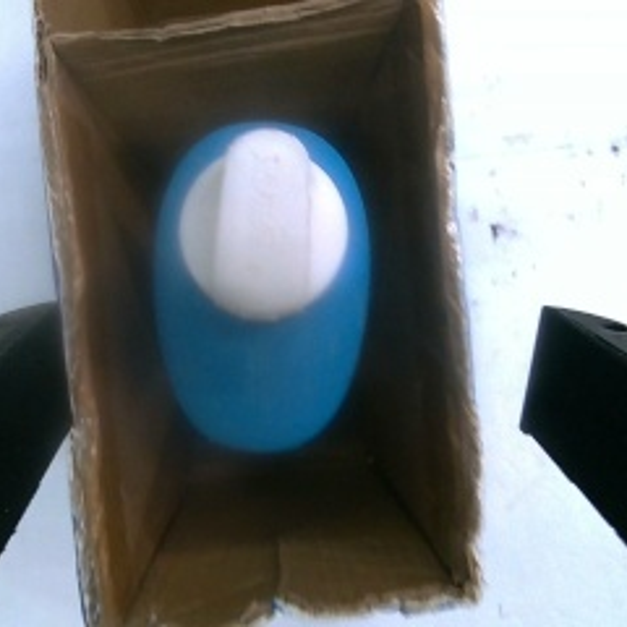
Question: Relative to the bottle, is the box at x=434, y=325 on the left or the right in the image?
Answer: Right.

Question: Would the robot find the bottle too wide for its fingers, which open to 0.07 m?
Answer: No.

